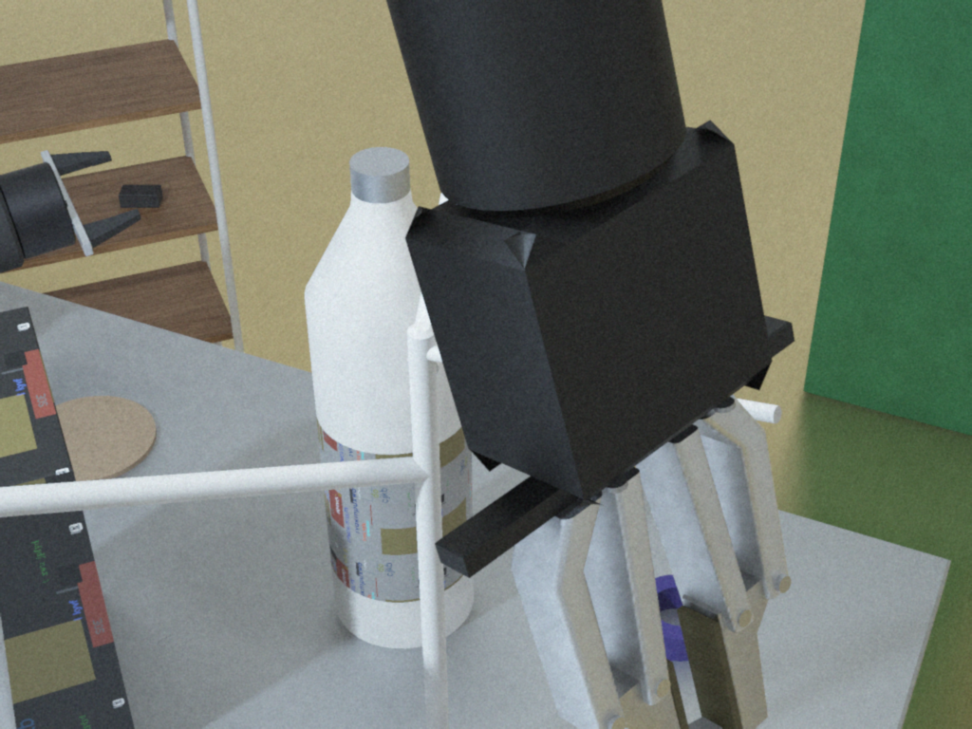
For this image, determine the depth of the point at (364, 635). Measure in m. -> 0.876 metres.
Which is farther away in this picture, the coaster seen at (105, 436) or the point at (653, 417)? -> The coaster seen at (105, 436).
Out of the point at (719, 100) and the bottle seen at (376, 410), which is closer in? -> The bottle seen at (376, 410).
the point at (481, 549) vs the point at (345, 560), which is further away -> The point at (345, 560).
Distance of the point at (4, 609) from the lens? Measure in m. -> 0.706 metres.
